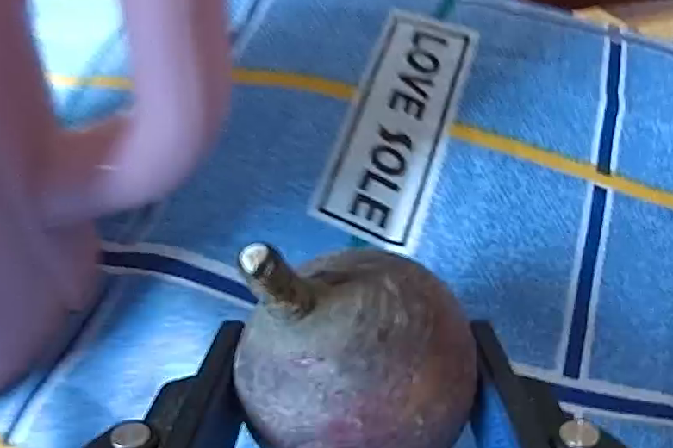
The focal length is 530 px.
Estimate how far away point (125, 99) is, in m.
0.213
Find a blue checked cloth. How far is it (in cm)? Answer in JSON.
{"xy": [672, 267], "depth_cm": 16.4}
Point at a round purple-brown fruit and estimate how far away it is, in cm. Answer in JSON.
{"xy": [362, 388], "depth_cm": 8.2}
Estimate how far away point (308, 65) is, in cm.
19.7
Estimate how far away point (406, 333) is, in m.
0.087
